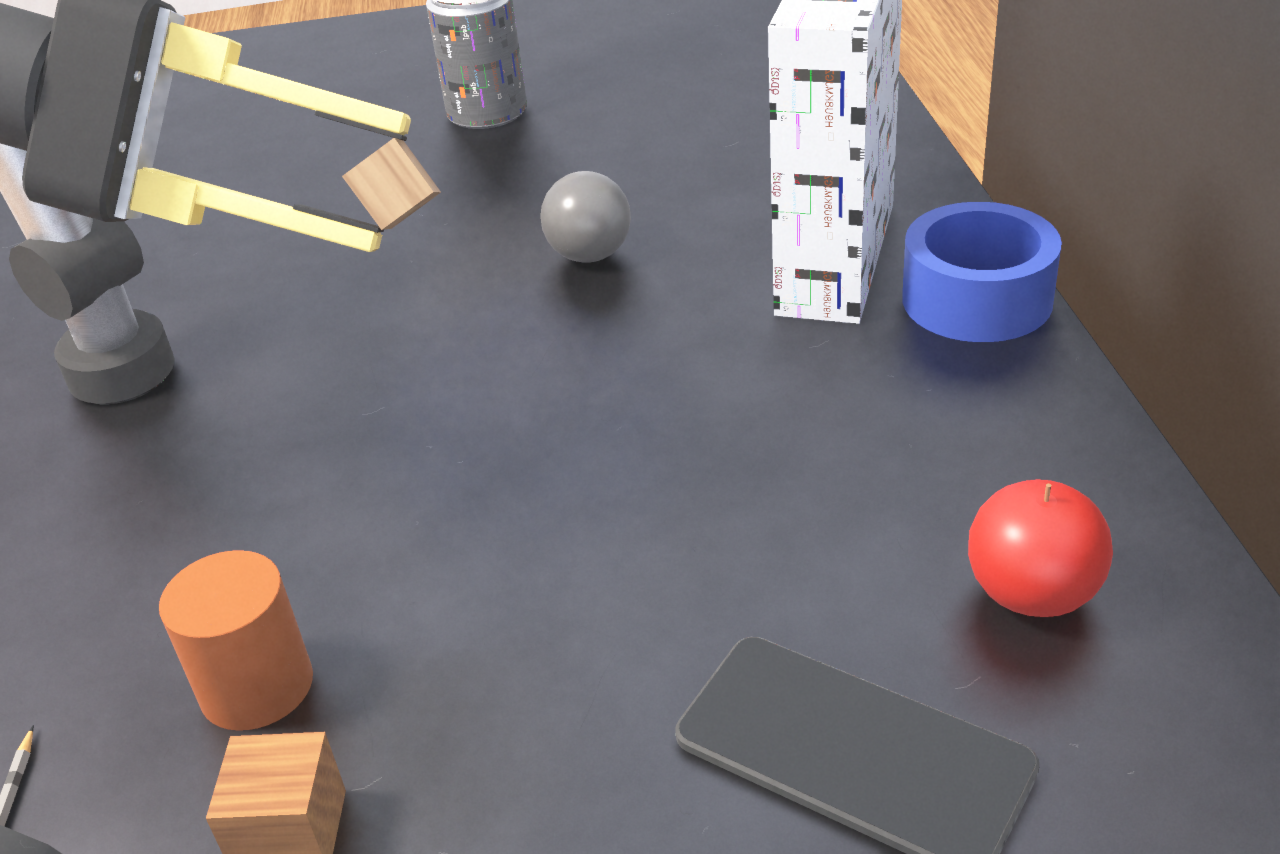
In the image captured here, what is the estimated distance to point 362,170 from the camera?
0.650 m

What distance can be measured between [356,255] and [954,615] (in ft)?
1.844

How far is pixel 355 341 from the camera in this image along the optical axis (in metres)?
0.950

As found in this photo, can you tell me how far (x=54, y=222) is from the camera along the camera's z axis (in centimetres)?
84.5

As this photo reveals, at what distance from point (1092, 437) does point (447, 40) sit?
2.124 ft

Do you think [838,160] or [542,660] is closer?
[542,660]

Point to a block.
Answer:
[277, 795]

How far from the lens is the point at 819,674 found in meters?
0.671

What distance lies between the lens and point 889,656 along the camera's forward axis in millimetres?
687

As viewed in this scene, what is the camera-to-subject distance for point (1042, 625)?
69.5 centimetres

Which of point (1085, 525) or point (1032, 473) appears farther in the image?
point (1032, 473)

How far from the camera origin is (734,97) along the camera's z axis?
3.958 ft

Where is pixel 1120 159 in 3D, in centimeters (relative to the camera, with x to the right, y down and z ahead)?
(46.4, -25.9, 129.8)

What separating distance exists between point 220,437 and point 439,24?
45.1 centimetres

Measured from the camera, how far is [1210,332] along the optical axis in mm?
1175

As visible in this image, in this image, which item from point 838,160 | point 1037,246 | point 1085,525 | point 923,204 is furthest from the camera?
point 923,204

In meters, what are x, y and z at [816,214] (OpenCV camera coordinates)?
(0.115, -0.138, 0.873)

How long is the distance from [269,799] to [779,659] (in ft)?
0.835

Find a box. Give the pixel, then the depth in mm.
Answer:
(831, 151), 842 mm
